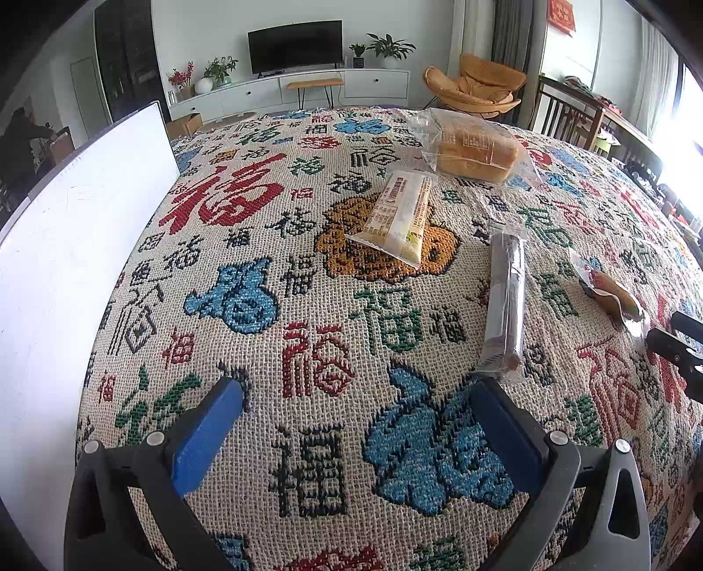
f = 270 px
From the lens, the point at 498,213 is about 18.8 cm away.
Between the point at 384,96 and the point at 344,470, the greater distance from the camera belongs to the point at 384,96.
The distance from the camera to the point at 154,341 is 12.1 cm.
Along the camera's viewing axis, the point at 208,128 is 180.6 cm out.
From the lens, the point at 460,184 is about 21.0 cm away.
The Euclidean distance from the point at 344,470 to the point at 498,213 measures 20.6 cm.
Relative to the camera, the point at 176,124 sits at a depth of 161.5 cm.
